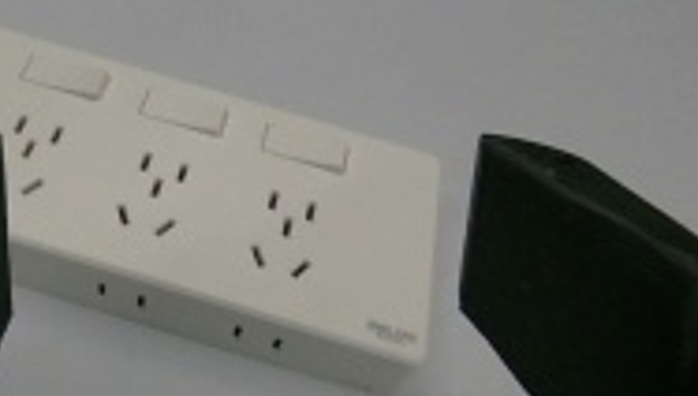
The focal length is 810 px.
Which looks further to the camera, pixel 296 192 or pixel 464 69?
pixel 464 69

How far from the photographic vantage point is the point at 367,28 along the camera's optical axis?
37.1 centimetres

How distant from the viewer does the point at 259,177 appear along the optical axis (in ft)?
0.882

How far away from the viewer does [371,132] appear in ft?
1.083

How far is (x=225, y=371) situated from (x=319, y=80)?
138 mm

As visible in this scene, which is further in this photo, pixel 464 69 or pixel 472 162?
pixel 464 69

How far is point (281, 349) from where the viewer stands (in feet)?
0.821

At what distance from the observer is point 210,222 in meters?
0.253

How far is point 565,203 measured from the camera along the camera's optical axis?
9.5 cm

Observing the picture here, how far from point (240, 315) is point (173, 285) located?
0.072 feet

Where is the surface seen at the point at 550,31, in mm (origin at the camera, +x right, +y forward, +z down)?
(92, 407, -78)

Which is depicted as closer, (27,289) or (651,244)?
(651,244)

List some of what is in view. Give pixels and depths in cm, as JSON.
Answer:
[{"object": "counter", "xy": [602, 20], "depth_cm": 42.5}, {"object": "power strip", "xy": [139, 203], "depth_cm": 24.9}]

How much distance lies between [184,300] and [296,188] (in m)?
0.056

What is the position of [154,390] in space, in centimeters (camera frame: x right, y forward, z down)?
(-5.9, 24.0, 5.8)

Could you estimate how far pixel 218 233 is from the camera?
0.824 feet

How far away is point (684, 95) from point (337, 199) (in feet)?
0.683

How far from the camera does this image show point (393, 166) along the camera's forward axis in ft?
0.947
